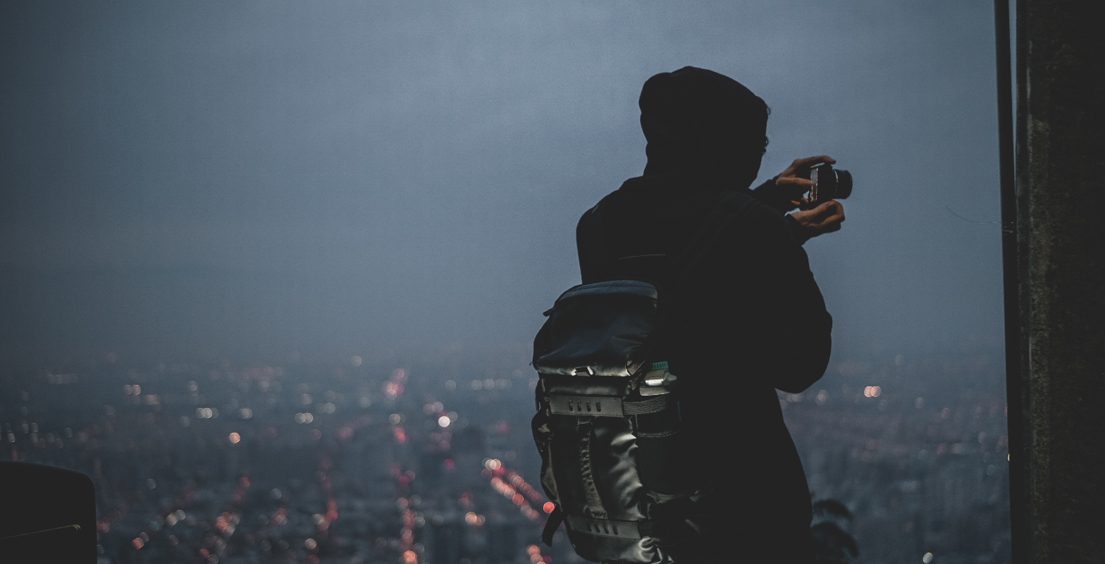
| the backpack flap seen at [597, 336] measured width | 0.30 meters. |
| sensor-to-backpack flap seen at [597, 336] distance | 1.52 meters. |
